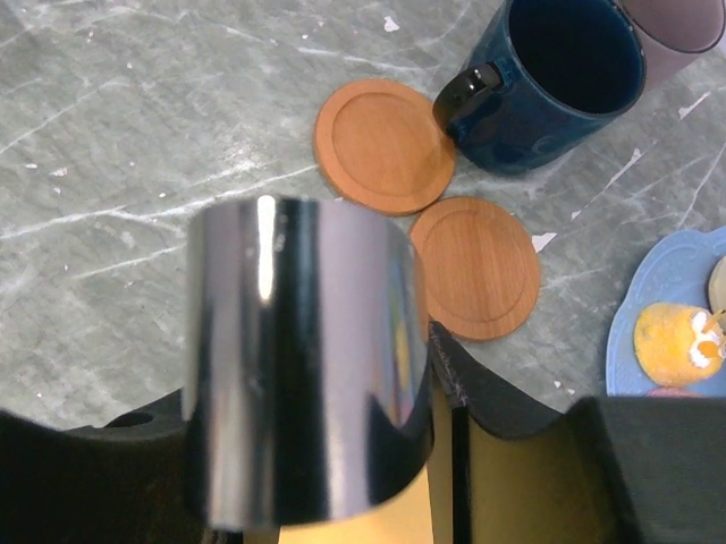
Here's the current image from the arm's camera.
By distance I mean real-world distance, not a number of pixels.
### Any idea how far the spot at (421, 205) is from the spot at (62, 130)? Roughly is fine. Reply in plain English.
Just about 8 inches.

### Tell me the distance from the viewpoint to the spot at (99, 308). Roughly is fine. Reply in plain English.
10 inches, roughly.

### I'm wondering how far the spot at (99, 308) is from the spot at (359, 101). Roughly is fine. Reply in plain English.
About 7 inches apart.

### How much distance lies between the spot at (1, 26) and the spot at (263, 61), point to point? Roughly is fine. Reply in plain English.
5 inches

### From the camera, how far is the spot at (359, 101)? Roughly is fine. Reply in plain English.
About 12 inches from the camera.

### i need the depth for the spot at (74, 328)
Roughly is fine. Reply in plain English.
9 inches.

